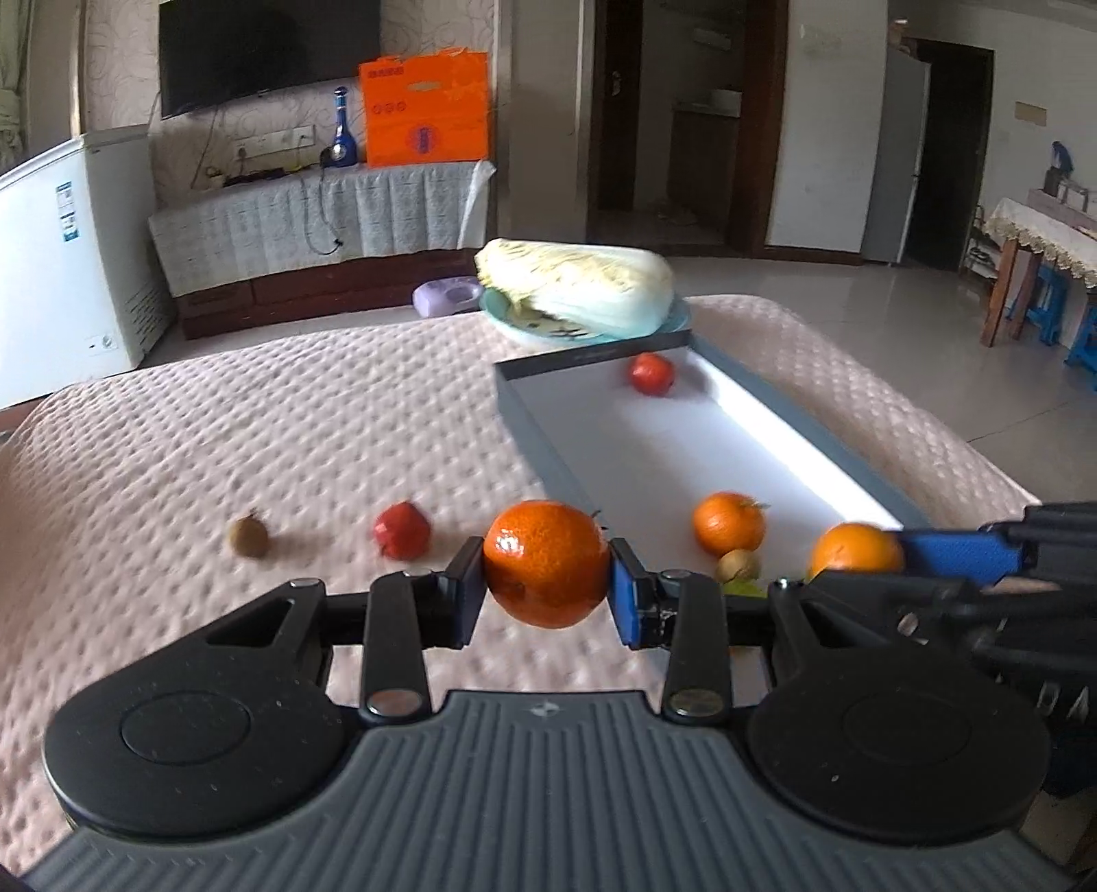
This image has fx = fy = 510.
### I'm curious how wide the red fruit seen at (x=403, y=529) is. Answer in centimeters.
The red fruit seen at (x=403, y=529) has a width of 3.2 centimetres.

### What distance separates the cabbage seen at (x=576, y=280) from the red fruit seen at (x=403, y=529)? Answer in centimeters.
The distance of the cabbage from the red fruit seen at (x=403, y=529) is about 29.3 centimetres.

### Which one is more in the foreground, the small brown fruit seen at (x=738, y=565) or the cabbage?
Weighing the small brown fruit seen at (x=738, y=565) against the cabbage for camera distance, the nearer is the small brown fruit.

